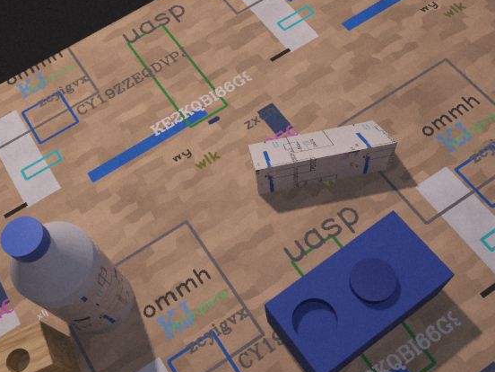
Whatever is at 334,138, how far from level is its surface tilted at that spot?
Around 40°

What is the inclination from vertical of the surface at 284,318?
Around 90°

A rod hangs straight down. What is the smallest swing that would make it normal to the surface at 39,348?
Around 0°

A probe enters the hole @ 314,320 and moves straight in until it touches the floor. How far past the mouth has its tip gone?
Around 0.4 in

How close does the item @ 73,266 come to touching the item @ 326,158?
Around 6.1 in

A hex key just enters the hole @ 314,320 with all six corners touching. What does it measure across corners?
Around 1.4 in

